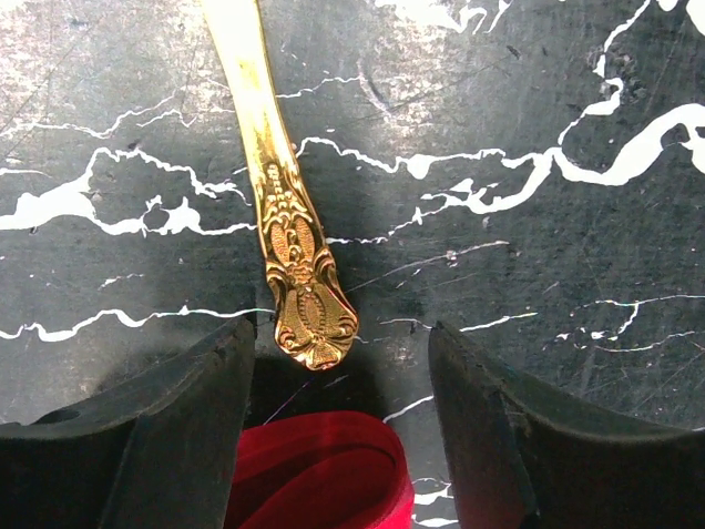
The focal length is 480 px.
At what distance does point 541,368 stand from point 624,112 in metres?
0.090

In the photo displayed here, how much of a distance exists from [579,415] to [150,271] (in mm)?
116

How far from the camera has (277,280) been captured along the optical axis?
14.2 cm

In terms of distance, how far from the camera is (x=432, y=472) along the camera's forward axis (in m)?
0.185

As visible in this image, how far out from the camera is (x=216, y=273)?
0.465 feet

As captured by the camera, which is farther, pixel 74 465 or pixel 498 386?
pixel 498 386

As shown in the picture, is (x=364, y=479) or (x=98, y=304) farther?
(x=364, y=479)

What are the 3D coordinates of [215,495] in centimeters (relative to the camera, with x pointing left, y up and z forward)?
(3.1, -5.3, 10.8)

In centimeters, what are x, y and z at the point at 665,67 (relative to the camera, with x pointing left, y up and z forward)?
(-9.2, 5.8, 14.0)

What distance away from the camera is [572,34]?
5.23 inches

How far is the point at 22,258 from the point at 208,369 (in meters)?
0.073

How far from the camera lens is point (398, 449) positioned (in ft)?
0.537

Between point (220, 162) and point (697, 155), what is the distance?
148 mm

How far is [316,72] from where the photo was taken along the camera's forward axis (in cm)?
12.6

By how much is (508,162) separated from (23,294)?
14.7 centimetres

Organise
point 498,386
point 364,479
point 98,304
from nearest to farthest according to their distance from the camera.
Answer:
point 498,386 < point 98,304 < point 364,479

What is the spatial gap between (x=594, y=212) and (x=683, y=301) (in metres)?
0.055

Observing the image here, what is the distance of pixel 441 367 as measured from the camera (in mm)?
128

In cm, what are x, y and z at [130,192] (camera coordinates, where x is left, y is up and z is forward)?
(6.1, 2.0, 13.0)

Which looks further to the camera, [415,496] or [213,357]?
[415,496]

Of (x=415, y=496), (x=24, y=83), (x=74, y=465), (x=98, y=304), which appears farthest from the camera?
(x=415, y=496)

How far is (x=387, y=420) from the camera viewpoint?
0.172m

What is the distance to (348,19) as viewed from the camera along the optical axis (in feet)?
0.403
